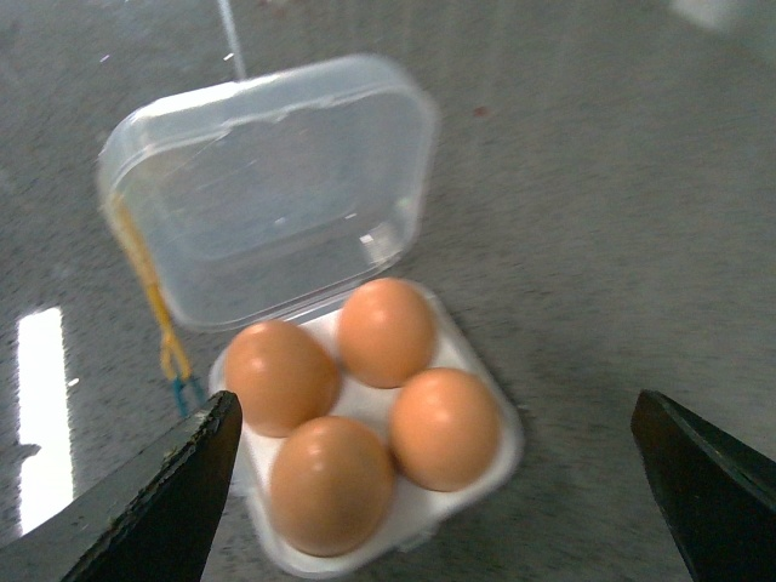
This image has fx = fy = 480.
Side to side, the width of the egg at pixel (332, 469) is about 4.0 centimeters.
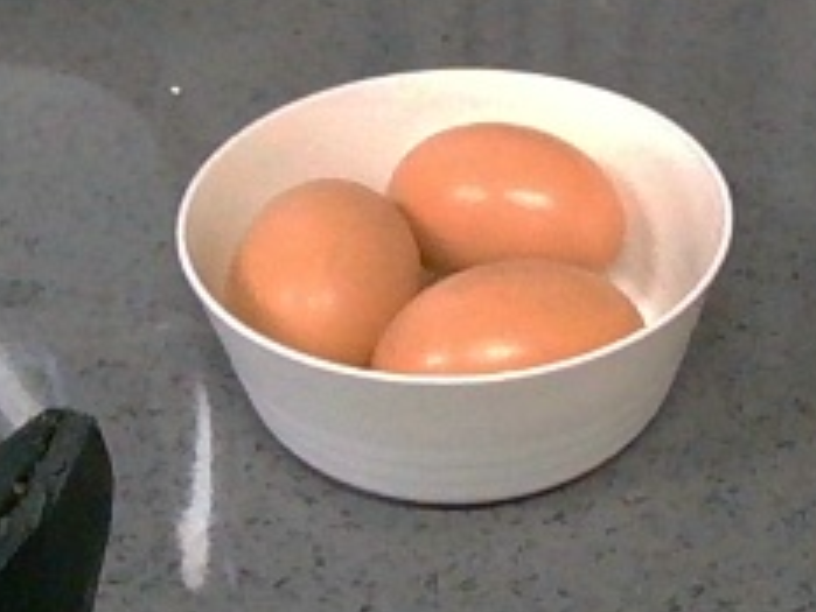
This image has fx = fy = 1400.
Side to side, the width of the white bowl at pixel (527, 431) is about 10.9 centimeters.
